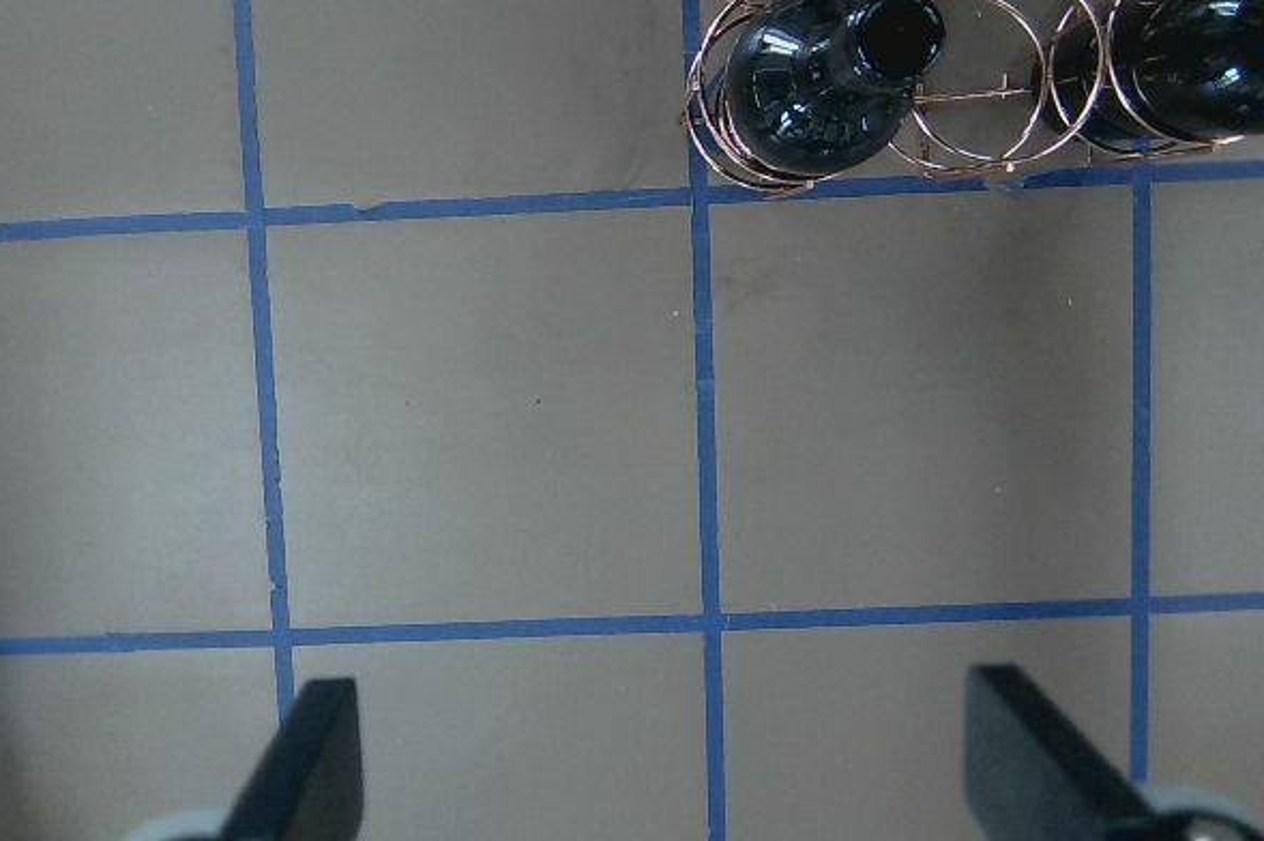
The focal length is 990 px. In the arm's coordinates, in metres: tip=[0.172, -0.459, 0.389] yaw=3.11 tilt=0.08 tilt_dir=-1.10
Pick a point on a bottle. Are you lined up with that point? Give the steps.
Bottle: at (807, 91)
Where the gripper would land: (632, 411)
Offset right in the image ~ 0.062 m
Offset up in the image ~ 0.136 m
Image right, in the arm's axes = (cos(yaw), sin(yaw)) = (cos(3.11), sin(3.11)) = (-1.000, 0.032)
Image up, in the arm's axes = (-sin(yaw), cos(yaw)) = (-0.032, -1.000)
Move = offset right * image right + offset up * image up = 0.062 * (-1.000, 0.032) + 0.136 * (-0.032, -1.000) = (-0.066, -0.134) m
New position = tip + move = (0.172, -0.459) + (-0.066, -0.134) = (0.106, -0.593) m
Distance to move = sqrt((-0.066)**2 + (-0.134)**2) = 0.149 m
Lined up (within 0.02 m)? 0.149 >= 0.02, so no
